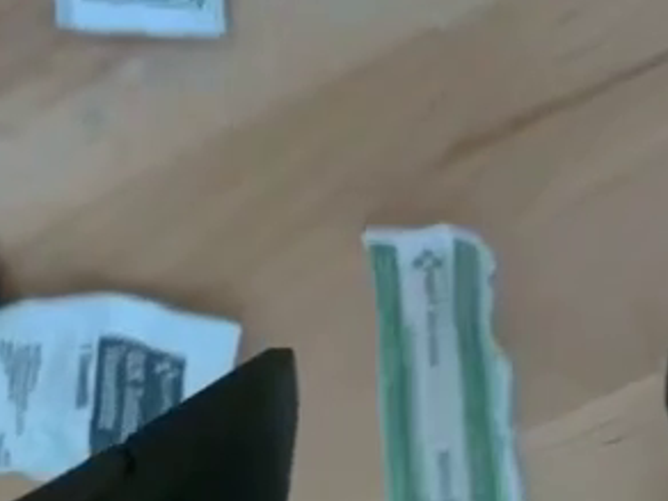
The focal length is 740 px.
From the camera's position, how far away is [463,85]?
144mm

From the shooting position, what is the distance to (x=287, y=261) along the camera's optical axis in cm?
15.6

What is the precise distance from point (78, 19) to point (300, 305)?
7.0cm

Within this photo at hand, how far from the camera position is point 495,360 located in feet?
0.527

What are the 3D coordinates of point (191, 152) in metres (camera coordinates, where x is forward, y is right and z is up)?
(0.149, -0.028, 0.019)

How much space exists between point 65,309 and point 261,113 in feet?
0.188

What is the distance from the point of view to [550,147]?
0.147m

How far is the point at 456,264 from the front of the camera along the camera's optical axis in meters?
0.155

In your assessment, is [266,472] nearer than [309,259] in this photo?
Yes

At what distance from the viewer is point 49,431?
16.6cm

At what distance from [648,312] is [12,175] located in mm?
136

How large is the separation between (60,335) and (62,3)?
0.066 m

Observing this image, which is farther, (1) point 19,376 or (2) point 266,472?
(1) point 19,376

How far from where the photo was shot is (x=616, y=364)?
0.534 feet

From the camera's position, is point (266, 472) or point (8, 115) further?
point (8, 115)

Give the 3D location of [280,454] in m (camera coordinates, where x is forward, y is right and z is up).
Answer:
(0.097, -0.007, -0.026)

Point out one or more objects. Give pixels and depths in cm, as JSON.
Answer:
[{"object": "narrow grey-green wrapped strip", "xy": [447, 401], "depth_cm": 16.4}]

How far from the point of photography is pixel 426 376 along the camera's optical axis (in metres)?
0.162
